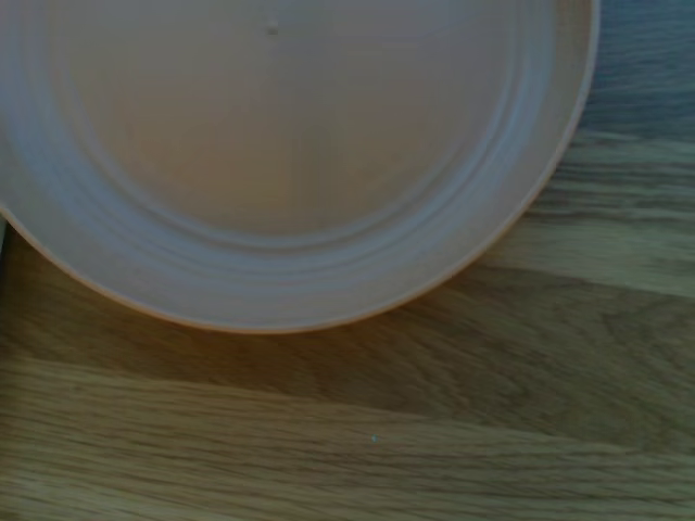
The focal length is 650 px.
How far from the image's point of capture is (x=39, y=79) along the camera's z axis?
0.254 m

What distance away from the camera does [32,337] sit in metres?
0.262

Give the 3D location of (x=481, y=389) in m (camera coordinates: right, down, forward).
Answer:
(0.048, 0.048, 0.249)

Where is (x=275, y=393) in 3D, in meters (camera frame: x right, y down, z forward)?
(-0.032, 0.050, 0.254)

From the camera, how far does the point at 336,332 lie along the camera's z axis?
255 millimetres

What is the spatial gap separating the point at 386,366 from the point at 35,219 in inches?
5.44

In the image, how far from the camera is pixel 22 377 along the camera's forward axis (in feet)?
0.853

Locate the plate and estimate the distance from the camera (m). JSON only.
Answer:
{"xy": [281, 140], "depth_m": 0.256}

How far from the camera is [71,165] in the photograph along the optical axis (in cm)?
25.0

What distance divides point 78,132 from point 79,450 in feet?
0.407

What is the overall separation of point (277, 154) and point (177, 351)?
8.7 centimetres

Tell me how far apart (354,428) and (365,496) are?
0.026 meters

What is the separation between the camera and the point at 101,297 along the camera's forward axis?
260 millimetres

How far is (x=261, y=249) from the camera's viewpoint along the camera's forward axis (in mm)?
252

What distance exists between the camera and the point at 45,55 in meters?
0.256
